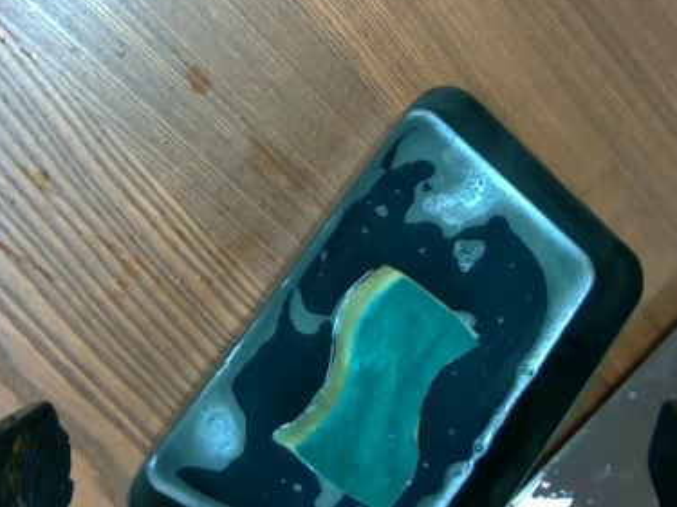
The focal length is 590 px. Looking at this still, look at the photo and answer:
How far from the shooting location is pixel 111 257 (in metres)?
0.301

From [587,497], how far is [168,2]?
40.3 centimetres

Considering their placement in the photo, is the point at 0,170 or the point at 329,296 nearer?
the point at 0,170

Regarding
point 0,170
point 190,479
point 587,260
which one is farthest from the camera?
point 587,260

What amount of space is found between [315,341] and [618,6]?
0.947ft

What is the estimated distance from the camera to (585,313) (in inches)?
14.93

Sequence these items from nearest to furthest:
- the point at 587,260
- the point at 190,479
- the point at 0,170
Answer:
the point at 0,170 < the point at 190,479 < the point at 587,260

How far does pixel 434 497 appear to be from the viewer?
1.195 ft

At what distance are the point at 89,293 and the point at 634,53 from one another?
36.3cm

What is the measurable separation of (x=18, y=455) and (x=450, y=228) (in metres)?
0.287

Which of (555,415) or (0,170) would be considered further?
(555,415)

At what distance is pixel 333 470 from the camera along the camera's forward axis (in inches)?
13.42

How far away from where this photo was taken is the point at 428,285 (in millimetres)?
347

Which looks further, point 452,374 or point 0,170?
point 452,374

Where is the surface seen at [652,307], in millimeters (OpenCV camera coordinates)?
(218, 38, 398)

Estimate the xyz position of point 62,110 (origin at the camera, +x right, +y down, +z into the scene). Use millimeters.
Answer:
(-135, -70, 287)

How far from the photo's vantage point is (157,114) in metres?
0.299

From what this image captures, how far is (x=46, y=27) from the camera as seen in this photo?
0.923 feet

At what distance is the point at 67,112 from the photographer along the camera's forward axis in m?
0.288

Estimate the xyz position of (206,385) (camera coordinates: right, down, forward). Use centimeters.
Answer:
(-7.0, 7.0, 32.0)

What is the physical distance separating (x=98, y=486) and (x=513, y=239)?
270 millimetres

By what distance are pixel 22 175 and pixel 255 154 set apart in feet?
0.371

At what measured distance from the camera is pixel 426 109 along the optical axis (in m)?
0.335
